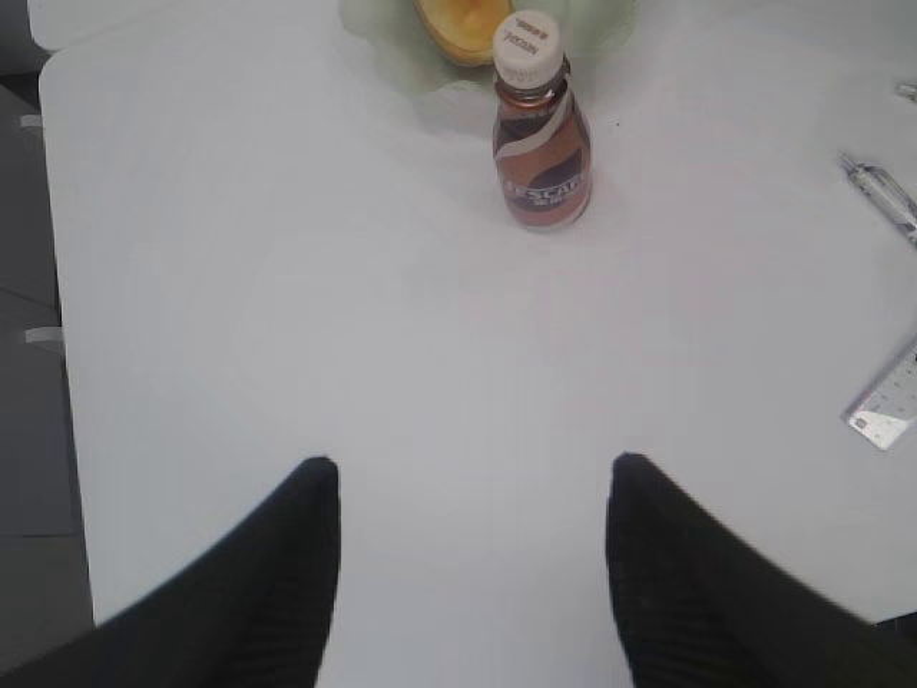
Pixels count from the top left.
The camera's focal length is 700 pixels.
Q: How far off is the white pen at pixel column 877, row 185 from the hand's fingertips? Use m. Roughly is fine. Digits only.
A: 0.42
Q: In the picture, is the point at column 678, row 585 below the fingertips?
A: yes
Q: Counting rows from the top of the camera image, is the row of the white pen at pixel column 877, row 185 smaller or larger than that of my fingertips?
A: smaller
